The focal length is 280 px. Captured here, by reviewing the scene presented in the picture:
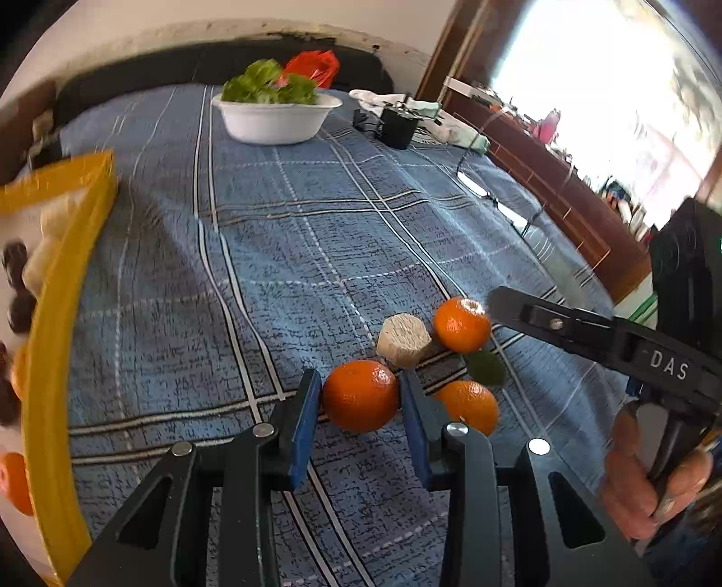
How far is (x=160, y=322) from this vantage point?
12.4 cm

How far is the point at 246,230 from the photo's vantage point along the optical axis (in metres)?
0.181

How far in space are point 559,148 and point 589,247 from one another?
484 millimetres

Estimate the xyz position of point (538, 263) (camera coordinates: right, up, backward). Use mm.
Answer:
(208, 47, -273)

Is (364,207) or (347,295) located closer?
(347,295)

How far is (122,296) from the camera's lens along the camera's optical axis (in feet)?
0.402

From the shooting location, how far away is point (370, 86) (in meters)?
1.142

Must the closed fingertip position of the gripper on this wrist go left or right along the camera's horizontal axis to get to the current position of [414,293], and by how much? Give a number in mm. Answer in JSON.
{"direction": "right", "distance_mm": 39}

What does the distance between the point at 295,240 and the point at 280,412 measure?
131 mm

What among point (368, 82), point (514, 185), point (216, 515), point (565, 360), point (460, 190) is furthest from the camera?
point (368, 82)

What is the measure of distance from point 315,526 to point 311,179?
10.42 inches

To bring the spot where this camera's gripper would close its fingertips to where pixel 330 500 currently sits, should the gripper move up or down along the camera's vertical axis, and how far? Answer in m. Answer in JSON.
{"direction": "down", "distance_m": 0.053}

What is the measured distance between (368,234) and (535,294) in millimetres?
178

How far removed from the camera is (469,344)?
0.155m

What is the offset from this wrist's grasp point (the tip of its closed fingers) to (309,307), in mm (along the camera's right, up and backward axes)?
(-29, 33, -26)

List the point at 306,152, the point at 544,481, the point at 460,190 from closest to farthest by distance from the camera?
the point at 544,481, the point at 306,152, the point at 460,190

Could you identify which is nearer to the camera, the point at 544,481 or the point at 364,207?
the point at 544,481

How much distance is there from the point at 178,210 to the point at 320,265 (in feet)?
0.365

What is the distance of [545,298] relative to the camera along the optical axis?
0.238 metres

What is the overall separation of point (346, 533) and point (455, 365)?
117 mm

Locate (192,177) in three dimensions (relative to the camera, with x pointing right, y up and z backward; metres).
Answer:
(-0.151, 0.114, -0.199)

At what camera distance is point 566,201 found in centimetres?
72.5

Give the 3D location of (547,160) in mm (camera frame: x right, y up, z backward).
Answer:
(691, 526, -747)

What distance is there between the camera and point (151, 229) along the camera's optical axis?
6.12 inches

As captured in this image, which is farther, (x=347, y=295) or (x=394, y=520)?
(x=347, y=295)

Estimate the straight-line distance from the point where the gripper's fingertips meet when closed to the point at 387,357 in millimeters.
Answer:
24

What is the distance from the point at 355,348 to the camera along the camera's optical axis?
5.98 inches
